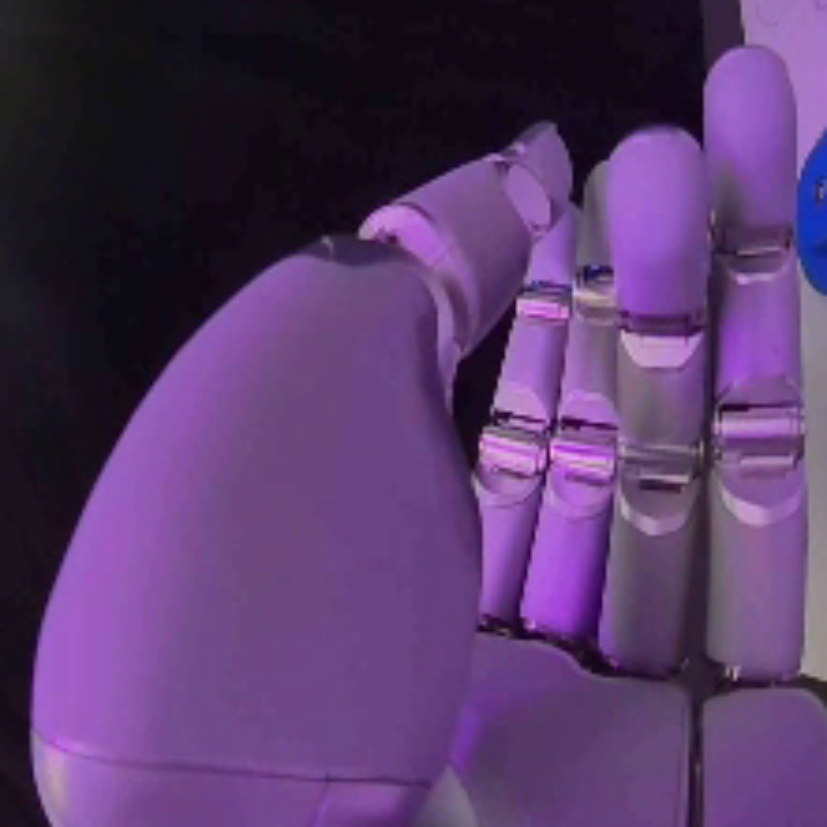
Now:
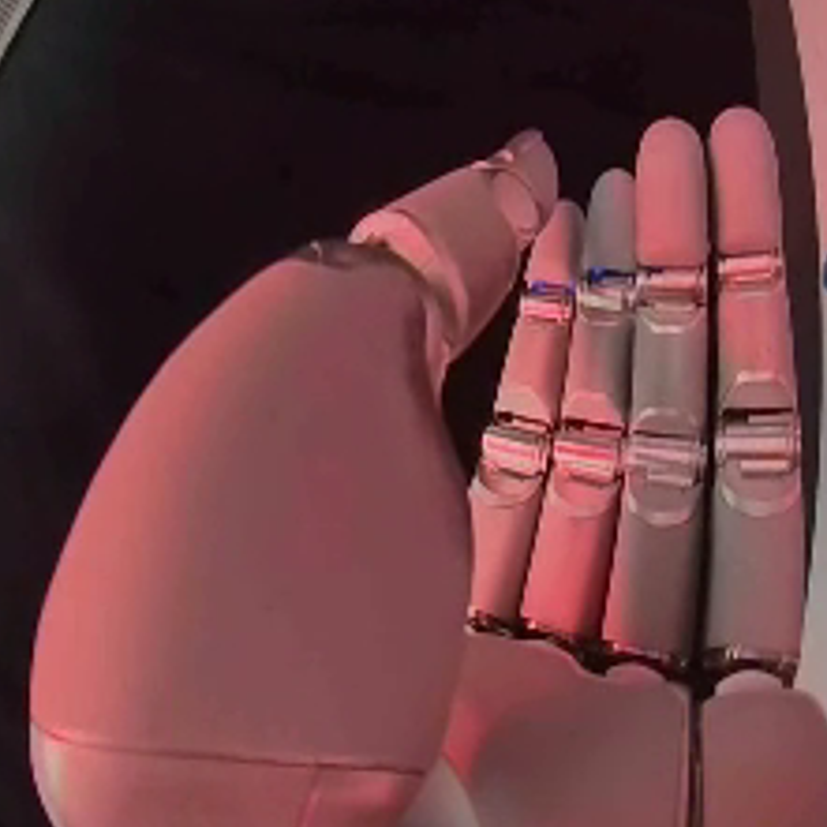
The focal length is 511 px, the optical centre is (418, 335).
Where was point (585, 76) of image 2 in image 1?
[543, 54]
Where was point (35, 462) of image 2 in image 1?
[0, 451]
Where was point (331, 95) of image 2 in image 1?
[290, 75]
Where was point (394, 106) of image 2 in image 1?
[353, 85]
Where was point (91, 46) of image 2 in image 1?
[52, 32]
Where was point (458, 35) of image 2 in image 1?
[417, 14]
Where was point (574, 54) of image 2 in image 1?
[532, 32]
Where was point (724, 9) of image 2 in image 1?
out of view
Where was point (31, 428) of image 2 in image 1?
out of view
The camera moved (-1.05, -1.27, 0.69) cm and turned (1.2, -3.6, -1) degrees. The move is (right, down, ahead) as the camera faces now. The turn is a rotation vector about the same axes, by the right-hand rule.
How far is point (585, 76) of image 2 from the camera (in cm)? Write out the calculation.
Same point in image 1: (543, 54)
Lens distortion: too large to triangulate
Depth by eye: about 72.8 cm
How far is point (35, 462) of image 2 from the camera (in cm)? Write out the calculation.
Same point in image 1: (0, 451)
Lens distortion: too large to triangulate
Depth by eye: about 73.8 cm
